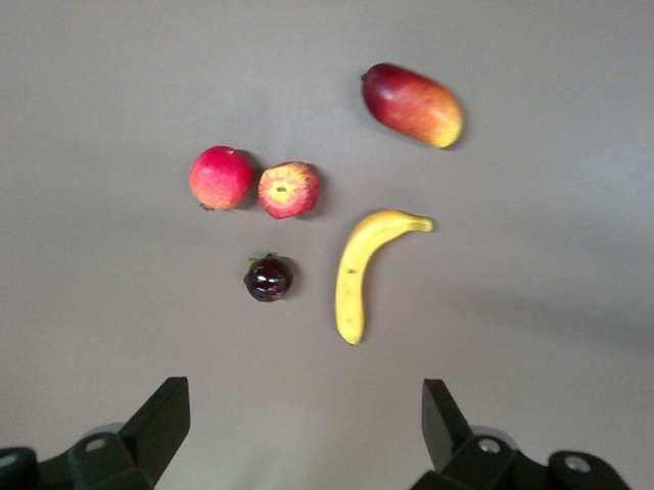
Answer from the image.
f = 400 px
### relative to the mango-like fruit at [410, 102], is the apple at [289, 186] left or right in the picture? Return JSON.
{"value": "left"}

### To bring the curved yellow banana to the dark shiny plum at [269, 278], should the robot move it toward the left or the right side of the image? Return JSON.
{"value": "left"}

### quick one: in the image, would the mango-like fruit at [410, 102] go down or up to get to the apple? Return JSON.
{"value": "down"}

### Suppose the fingers open to 4 centimetres. Is the apple narrow enough to slip between them? Return JSON.
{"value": false}

### To head to the mango-like fruit at [410, 102], should the curved yellow banana move down or up in the image? Return JSON.
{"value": "up"}

### Given a 9 centimetres finger opening, is the dark shiny plum narrow enough? Return JSON.
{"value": true}

